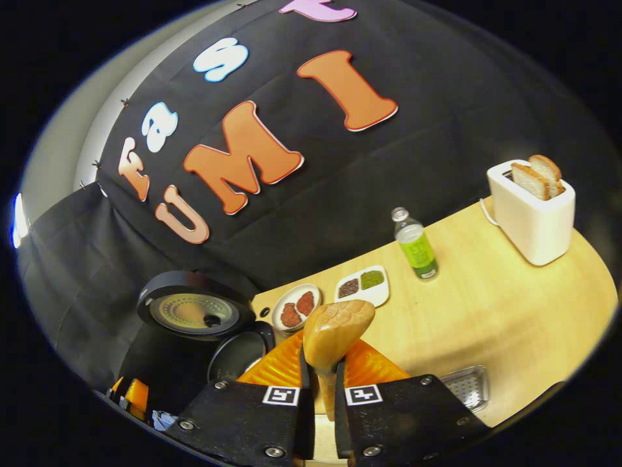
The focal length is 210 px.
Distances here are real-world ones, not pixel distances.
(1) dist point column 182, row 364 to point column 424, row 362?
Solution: about 1190 mm
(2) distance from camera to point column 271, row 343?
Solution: about 327 mm
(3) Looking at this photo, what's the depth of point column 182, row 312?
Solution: about 336 mm
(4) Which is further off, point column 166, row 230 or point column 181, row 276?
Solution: point column 166, row 230
